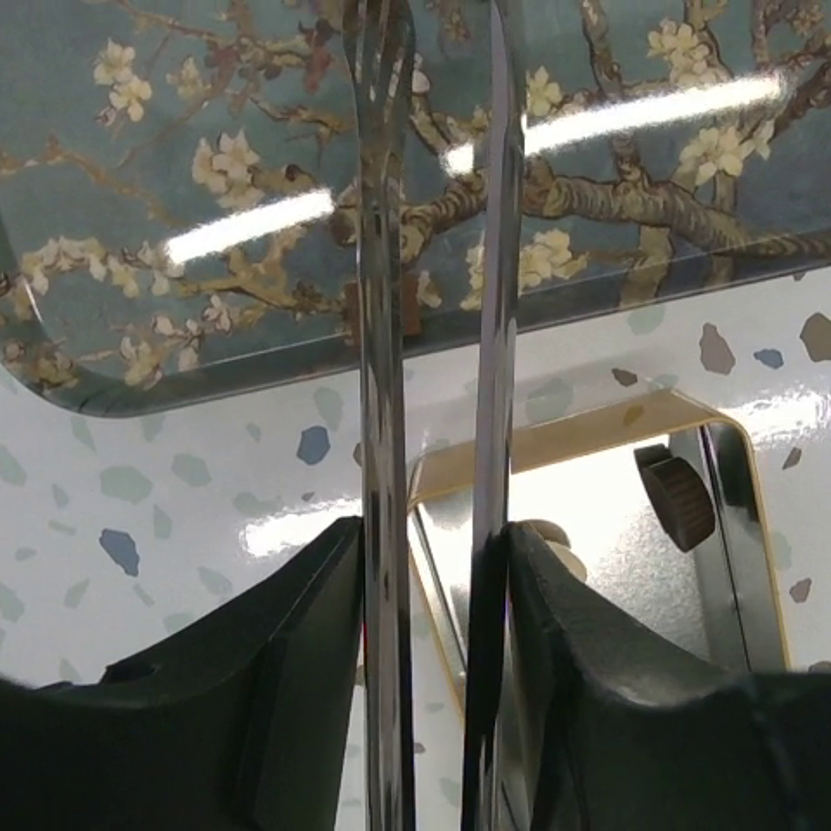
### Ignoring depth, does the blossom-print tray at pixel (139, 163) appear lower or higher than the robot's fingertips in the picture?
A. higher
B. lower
A. higher

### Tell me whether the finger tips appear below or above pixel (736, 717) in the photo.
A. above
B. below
A. above

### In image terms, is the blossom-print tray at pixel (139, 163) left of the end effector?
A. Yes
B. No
A. Yes

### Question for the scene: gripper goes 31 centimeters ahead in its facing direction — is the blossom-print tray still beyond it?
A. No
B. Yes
A. No

